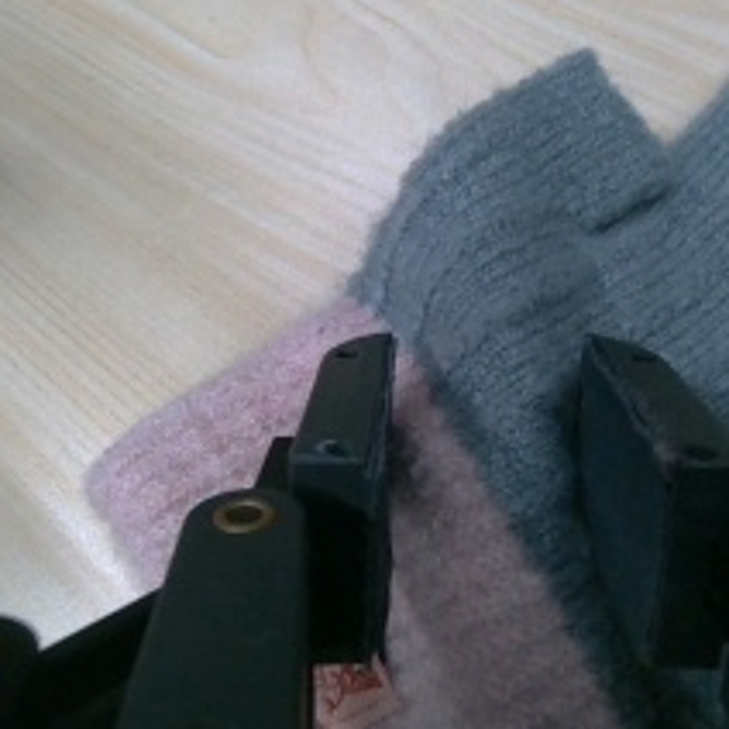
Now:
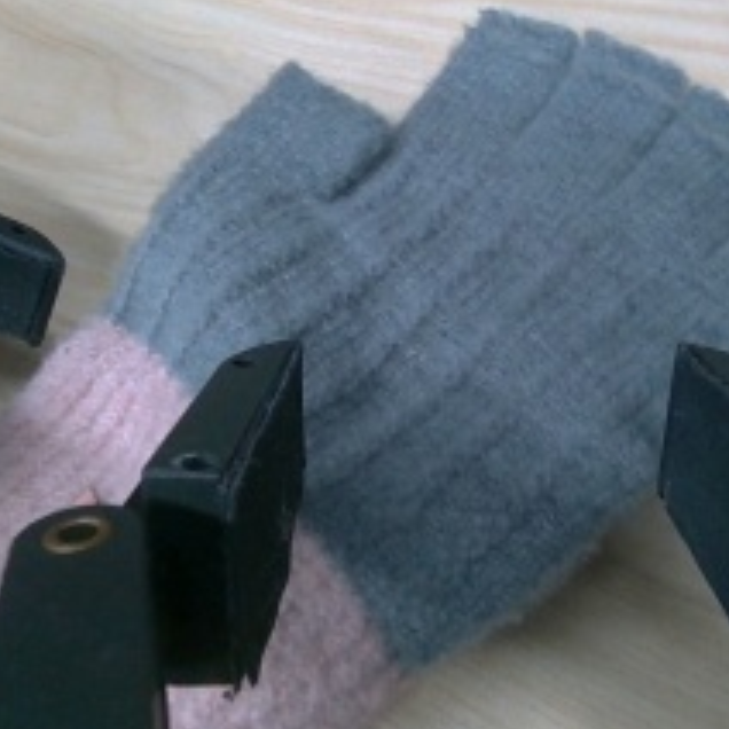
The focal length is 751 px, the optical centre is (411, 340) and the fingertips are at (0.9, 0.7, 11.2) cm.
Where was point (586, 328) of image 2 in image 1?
out of view
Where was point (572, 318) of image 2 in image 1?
out of view
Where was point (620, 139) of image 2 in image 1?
out of view
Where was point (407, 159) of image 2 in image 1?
[672, 206]
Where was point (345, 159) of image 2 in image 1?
[620, 193]
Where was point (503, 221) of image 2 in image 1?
out of view
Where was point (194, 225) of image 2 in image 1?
[462, 212]
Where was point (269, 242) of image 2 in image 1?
[545, 262]
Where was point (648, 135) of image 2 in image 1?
out of view
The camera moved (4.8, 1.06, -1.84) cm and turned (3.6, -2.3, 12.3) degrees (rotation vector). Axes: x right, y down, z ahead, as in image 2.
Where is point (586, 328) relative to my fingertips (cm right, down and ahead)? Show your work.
In image 1: out of view, so can't triangulate
Estimated depth ≈ 13.3 cm
Right of the camera = (x − centre x) × depth / focal length = (586 − 411) × 13.3 / 751 = 3.1 cm
Down from the camera = (y − centre y) × depth / focal length = (328 − 340) × 13.3 / 751 = -0.2 cm
From the fingertips = (right, down, depth) − fingertips = (3.1, -0.2, 13.3) − (0.9, 0.7, 11.2) = (2.2, -0.9, 2.1) cm
Would closing now pinch that exact spot? no
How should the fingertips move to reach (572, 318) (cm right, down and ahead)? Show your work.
In image 1: out of view, so can't triangulate
Estimated depth ≈ 13.4 cm
Right of the camera = (x − centre x) × depth / focal length = (572 − 411) × 13.4 / 751 = 2.9 cm
Down from the camera = (y − centre y) × depth / focal length = (318 − 340) × 13.4 / 751 = -0.4 cm
From the fingertips = (right, down, depth) − fingertips = (2.9, -0.4, 13.4) − (0.9, 0.7, 11.2) = (2.0, -1.1, 2.2) cm
Would closing now pinch that exact spot? no
